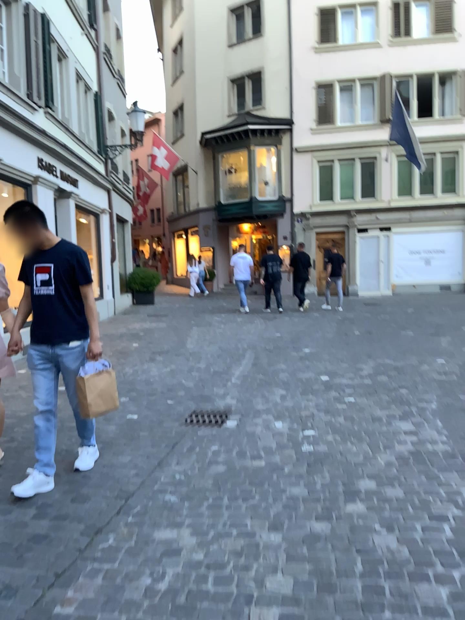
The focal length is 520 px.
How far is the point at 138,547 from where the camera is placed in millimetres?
2426

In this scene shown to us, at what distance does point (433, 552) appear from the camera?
2260mm

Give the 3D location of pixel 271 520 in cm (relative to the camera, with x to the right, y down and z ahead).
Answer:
(20, 109, 261)

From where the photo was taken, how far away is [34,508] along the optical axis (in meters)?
2.81

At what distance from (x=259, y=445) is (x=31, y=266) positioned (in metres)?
1.97

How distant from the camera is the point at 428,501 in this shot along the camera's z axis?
2.73m

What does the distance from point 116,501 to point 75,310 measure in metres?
1.14

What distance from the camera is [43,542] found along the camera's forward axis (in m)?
2.48

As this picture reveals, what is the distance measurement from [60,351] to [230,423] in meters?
1.68

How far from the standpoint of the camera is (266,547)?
7.73 feet

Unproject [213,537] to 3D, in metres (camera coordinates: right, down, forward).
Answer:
(-0.09, 1.12, 2.47)

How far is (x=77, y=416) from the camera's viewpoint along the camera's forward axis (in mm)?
3164

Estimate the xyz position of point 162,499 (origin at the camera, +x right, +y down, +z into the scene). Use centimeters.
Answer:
(-39, 111, 293)

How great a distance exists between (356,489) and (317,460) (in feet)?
1.57

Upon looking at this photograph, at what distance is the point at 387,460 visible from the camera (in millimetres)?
3293

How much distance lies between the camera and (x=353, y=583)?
80.4 inches
